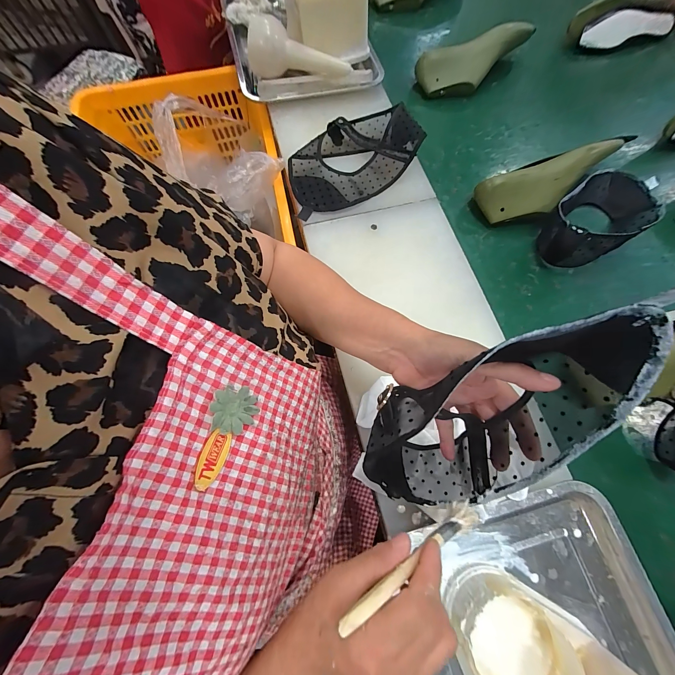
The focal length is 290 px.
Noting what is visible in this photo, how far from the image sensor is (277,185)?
57.6 cm

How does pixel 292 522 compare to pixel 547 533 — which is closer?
pixel 292 522

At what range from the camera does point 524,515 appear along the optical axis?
35.7 centimetres

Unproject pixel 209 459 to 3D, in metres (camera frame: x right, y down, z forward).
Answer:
(-0.091, 0.086, 0.206)

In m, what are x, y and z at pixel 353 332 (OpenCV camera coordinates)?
(0.017, -0.005, 0.300)

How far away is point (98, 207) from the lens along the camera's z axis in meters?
0.156

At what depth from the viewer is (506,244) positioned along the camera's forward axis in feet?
1.786

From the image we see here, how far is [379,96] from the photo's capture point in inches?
24.20

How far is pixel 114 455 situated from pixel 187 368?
61 millimetres

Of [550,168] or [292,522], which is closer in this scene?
[292,522]

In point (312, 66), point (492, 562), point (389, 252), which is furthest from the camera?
point (312, 66)

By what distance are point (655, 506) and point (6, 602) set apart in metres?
0.673

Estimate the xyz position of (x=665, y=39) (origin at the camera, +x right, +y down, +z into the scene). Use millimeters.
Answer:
(890, -808, 788)

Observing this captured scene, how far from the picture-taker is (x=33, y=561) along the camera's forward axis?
0.136m

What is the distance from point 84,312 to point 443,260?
466 millimetres

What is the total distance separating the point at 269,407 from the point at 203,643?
0.490 ft

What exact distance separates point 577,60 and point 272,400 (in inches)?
44.99

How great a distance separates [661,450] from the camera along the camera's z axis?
413 mm

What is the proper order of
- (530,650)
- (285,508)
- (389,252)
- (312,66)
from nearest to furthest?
1. (285,508)
2. (530,650)
3. (389,252)
4. (312,66)

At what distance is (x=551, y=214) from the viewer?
54.6cm

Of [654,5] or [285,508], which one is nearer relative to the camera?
[285,508]

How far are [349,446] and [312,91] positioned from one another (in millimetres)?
692

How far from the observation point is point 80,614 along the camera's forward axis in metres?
0.143
